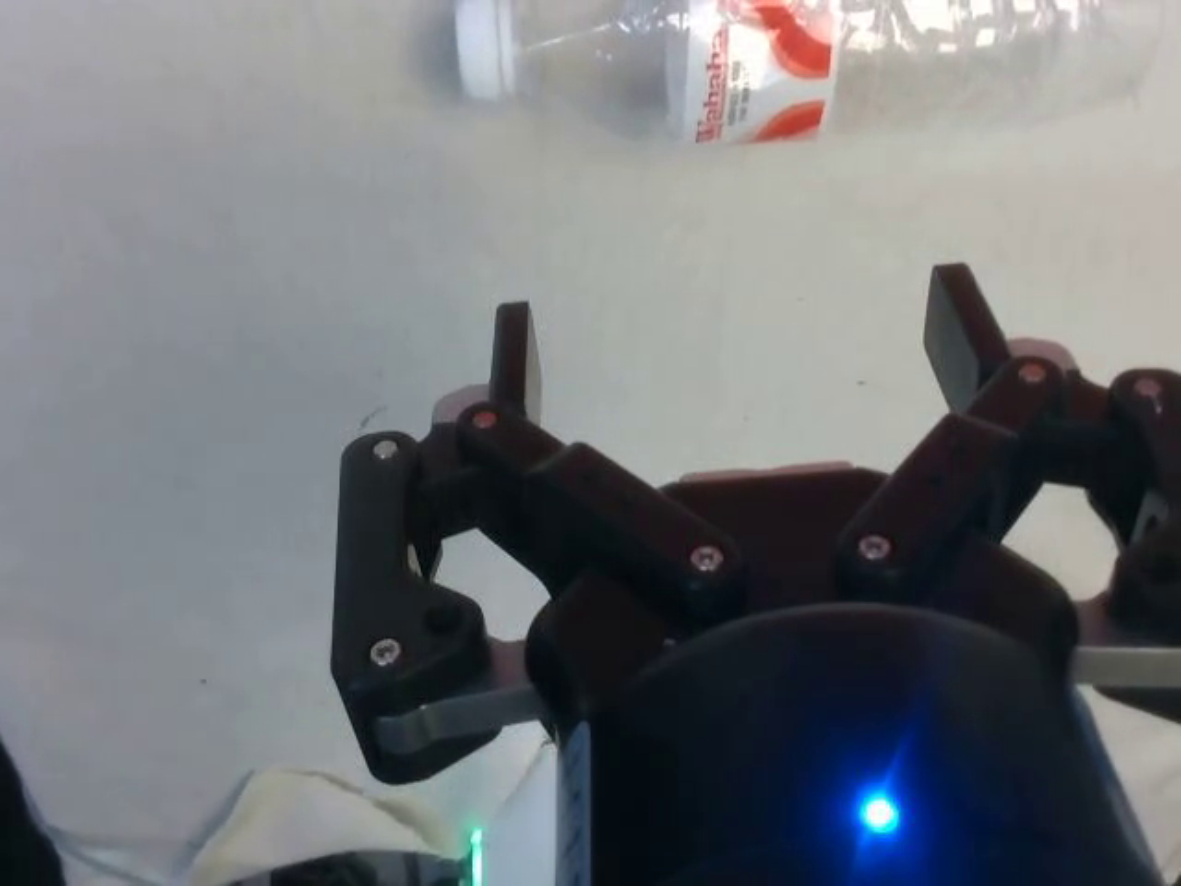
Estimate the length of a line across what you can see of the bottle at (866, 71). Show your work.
Physical size: about 22.1 cm
Edge pixels: (460, 71), (1145, 71)
Size in the image = 1145 - 460 = 685 px
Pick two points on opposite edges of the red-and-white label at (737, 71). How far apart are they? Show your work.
Physical size: about 4.7 cm
Edge pixels: (685, 71), (835, 71)
Size in the image = 835 - 685 = 150 px
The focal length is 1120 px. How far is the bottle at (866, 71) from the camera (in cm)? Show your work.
Distance from the camera = focal length * physical size / size in the image = 1120 * 22.1 / 685 = 36.1 cm
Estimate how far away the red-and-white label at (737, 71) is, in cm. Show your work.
Distance from the camera = focal length * physical size / size in the image = 1120 * 4.7 / 150 = 35.1 cm
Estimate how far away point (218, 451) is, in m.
0.52
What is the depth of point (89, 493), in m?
0.53
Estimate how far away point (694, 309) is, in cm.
48.5
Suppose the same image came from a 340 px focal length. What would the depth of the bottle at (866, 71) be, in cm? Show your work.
Distance from the camera = focal length * physical size / size in the image = 340 * 22.1 / 685 = 11.0 cm
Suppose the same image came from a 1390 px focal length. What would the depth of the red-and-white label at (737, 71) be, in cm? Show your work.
Distance from the camera = focal length * physical size / size in the image = 1390 * 4.7 / 150 = 43.6 cm
